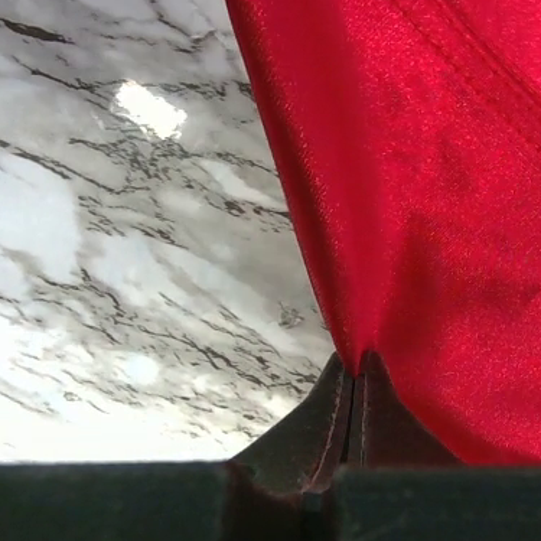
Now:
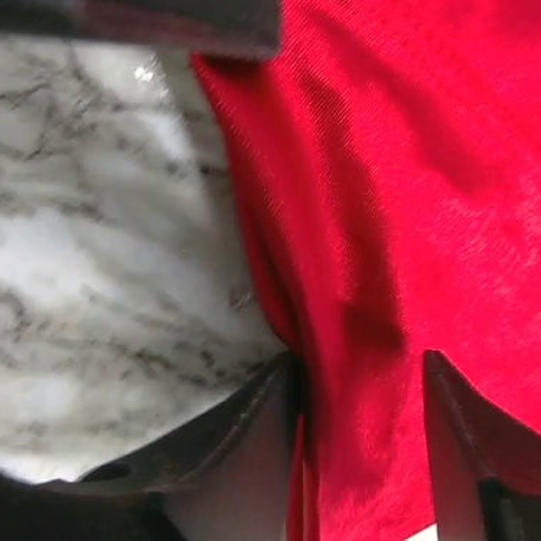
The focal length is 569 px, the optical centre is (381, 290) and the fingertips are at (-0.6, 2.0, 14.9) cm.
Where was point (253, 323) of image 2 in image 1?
[302, 341]
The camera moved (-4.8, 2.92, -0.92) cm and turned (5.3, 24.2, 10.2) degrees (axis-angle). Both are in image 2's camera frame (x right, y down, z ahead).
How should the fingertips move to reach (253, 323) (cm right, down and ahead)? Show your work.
Match in image 1: (302, 341)
Lens distortion: small
Corrected for the turn = (302, 341) rotated by (-5.3, -24.2, -10.2) degrees = (40, 448)
Shift in x = 40 - 253 = -213 px
Pixels from centre = 40 - 381 = -341 px
Depth = (focal length * move right - pixels from centre * move ahead) / shift = (569 * (-4.8) - (-341) * (-0.92)) / (-213) = (-2731.2 - 313.72) / (-213) = -3044.92 / (-213) = 14.3 cm
Right of the camera = (x - centre x) * depth / focal length = (253 - 381) * 14.3 / 569 = -3.2 cm
Down from the camera = (y - centre y) * depth / focal length = (323 - 290) * 14.3 / 569 = 0.8 cm
Offset = (right, down, depth) - fingertips = (-3.2, 0.8, 14.3) - (-0.6, 2.0, 14.9) = (-2.6, -1.2, -0.6) cm
Between the fingers? maybe
